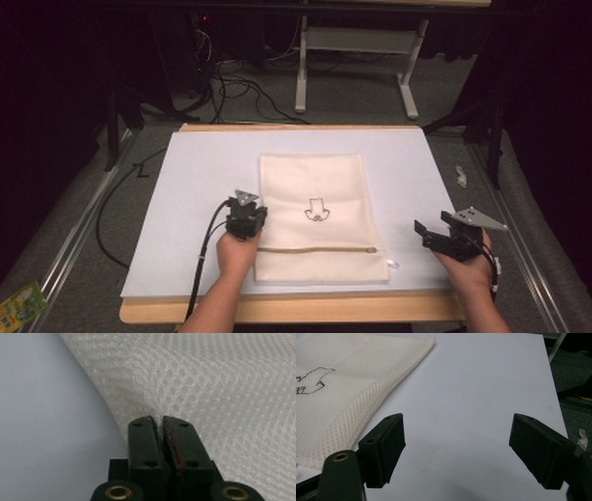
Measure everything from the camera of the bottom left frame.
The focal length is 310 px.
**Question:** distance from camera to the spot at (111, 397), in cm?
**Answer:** 12.6 centimeters.

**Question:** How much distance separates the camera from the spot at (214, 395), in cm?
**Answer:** 14.0 centimeters.

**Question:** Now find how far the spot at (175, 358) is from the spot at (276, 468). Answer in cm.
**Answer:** 6.5 centimeters.

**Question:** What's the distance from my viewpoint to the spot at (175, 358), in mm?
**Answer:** 146 millimeters.

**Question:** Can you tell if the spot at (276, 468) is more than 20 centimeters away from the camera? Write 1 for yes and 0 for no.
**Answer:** 0

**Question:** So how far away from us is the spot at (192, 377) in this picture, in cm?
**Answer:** 14.1 centimeters.

